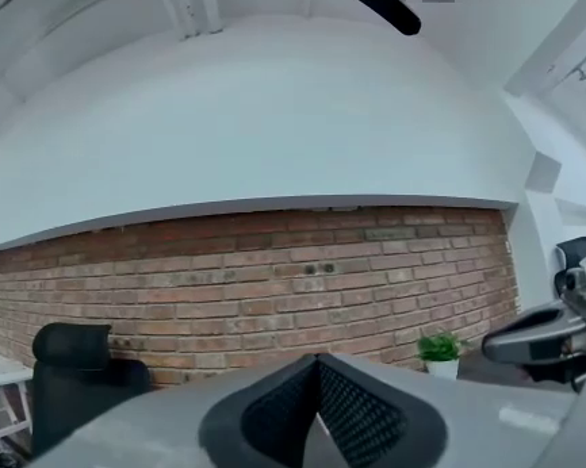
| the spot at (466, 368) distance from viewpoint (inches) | 19.6 |
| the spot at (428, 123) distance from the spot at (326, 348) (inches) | 39.8 |
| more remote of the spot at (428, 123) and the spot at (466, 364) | spot at (428, 123) |
